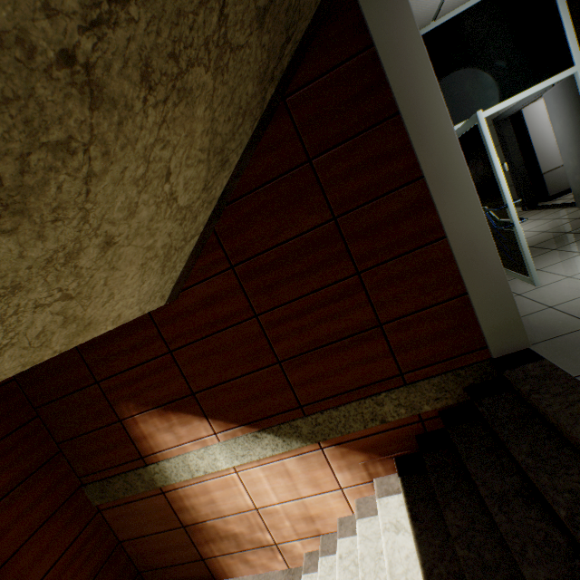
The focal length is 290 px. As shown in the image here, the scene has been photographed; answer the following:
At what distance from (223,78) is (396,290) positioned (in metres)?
1.91

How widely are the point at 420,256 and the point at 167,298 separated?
218 cm

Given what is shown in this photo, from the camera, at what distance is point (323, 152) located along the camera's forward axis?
7.57 ft

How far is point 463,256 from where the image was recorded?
7.50 ft

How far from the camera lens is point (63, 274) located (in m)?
1.29

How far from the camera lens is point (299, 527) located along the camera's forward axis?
3.17 meters

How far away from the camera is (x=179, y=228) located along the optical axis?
2.01 meters

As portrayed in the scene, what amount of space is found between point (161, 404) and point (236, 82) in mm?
3005

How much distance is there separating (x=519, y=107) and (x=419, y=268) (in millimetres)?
5721

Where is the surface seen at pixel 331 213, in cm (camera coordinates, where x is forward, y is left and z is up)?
(240, -34, 63)

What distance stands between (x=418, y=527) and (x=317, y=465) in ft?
3.48

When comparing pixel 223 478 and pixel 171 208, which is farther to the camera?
pixel 223 478

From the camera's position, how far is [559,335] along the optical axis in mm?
2328

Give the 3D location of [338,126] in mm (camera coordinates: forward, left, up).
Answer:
(2250, -376, 1269)

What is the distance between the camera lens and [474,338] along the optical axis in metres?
2.44

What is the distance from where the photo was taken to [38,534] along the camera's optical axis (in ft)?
9.88

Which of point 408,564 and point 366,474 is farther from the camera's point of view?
point 366,474

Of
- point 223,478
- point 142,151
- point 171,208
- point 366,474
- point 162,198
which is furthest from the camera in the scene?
point 223,478

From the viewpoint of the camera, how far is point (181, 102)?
132cm

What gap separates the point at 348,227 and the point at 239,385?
1845 mm

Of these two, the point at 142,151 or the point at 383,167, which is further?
the point at 383,167

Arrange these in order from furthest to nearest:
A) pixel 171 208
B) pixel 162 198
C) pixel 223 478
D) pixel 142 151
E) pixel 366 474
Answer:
pixel 223 478 > pixel 366 474 > pixel 171 208 > pixel 162 198 > pixel 142 151

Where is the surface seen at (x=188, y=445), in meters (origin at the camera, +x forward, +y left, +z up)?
(3.17, 1.11, -1.70)
